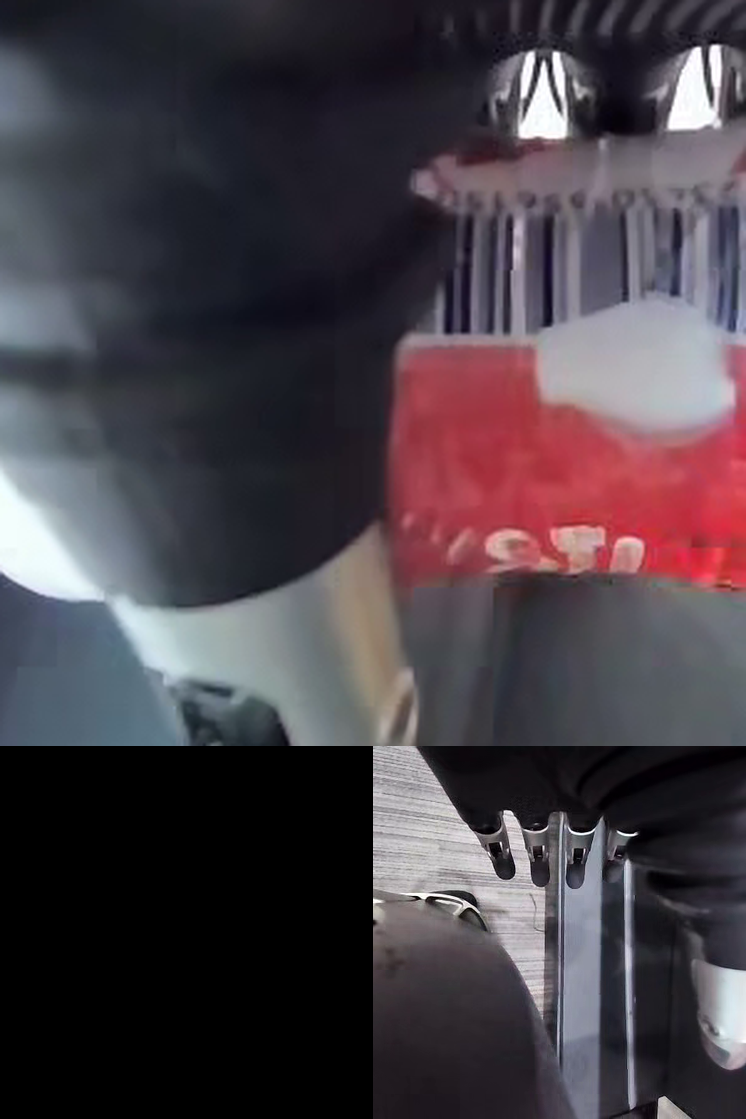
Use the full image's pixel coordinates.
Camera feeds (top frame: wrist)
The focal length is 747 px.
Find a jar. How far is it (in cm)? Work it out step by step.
Location: (655, 405)
Endpoints: (652, 574), (666, 135)
Apparent size = sqrt((666 - 652)^2 + (574 - 135)^2) = 439 px
Real size ≈ 5.2 cm
Distance from the camera = focal length * real size / apparent size = 747 * 5.2 / 439 = 8.8 cm
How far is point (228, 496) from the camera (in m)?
0.061
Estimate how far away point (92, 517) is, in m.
0.061
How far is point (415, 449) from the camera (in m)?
0.087
